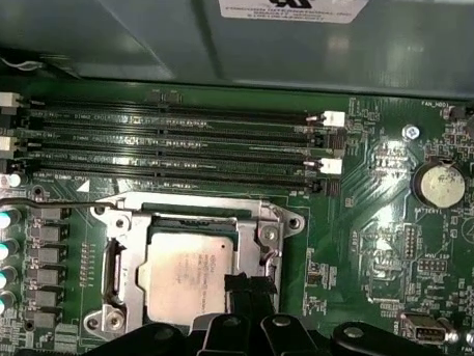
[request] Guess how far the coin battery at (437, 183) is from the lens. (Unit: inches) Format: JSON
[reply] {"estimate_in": 7.4}
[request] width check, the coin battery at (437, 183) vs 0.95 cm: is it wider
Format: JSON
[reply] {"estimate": true}
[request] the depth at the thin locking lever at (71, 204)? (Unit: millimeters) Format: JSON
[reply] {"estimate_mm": 178}
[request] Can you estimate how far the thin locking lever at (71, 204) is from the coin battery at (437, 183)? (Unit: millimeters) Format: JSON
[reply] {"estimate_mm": 165}
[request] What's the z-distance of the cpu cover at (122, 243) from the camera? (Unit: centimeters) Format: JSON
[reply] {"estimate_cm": 19.5}
